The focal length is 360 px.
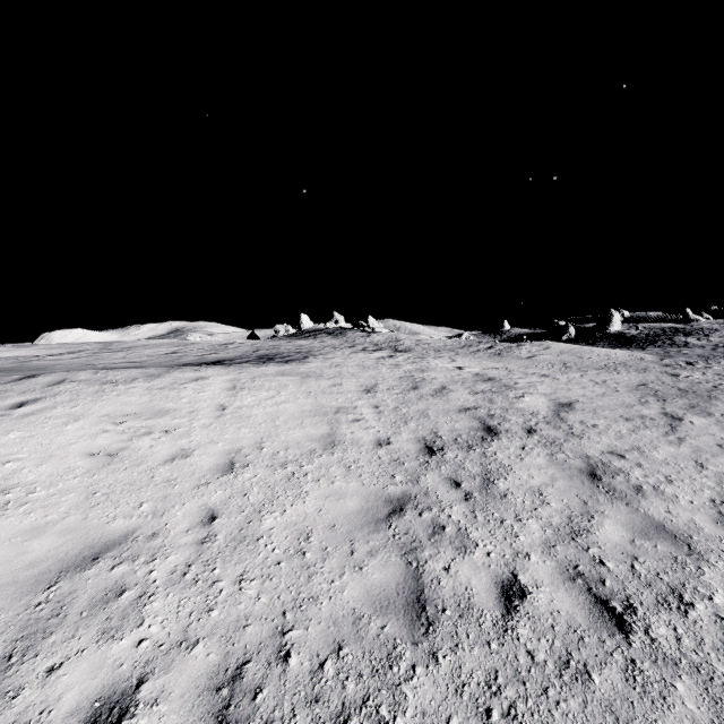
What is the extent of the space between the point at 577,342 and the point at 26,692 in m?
63.2

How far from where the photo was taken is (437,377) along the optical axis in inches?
612

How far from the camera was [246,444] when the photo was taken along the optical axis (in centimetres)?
751

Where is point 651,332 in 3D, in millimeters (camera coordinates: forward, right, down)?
(52562, 41968, -4353)

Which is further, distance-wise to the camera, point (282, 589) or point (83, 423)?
point (83, 423)

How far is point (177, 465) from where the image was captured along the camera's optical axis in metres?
6.55

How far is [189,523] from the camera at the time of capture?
5.15 meters

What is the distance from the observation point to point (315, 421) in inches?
349

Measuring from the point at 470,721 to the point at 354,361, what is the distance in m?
15.4

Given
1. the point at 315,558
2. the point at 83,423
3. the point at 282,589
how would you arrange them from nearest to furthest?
1. the point at 282,589
2. the point at 315,558
3. the point at 83,423

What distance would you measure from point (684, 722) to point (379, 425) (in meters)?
6.61

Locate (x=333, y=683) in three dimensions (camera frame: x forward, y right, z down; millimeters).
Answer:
(3279, -261, 2915)

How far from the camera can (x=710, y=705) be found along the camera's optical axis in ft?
10.4

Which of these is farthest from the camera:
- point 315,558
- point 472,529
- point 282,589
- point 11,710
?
point 472,529

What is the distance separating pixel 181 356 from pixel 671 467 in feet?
74.3

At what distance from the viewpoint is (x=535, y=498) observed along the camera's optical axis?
6.23m

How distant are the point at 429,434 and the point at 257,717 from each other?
6367mm

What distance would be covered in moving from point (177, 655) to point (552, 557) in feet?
15.0

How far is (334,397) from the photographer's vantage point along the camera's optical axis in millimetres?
10703

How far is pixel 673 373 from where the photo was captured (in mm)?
17891

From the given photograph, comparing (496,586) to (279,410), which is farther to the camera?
(279,410)

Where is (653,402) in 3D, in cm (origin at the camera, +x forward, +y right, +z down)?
(1238, 996, 137)

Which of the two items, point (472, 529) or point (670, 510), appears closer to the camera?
point (472, 529)
